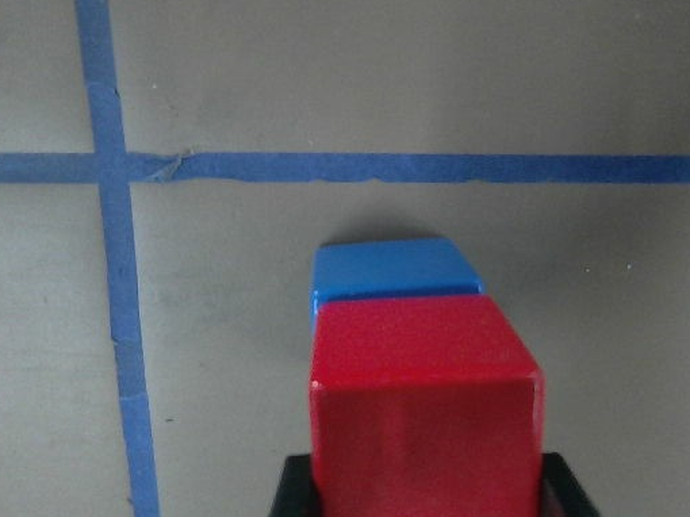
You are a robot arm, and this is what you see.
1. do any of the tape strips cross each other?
yes, on the left side
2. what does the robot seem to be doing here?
it looks like it's stacking a red block on a blue one.
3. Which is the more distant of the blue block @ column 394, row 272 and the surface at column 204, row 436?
The surface at column 204, row 436.
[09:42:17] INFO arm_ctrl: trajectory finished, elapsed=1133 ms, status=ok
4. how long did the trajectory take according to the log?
the trajectory took 1133 ms.
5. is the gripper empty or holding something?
holding something
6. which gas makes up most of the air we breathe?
nitrogen
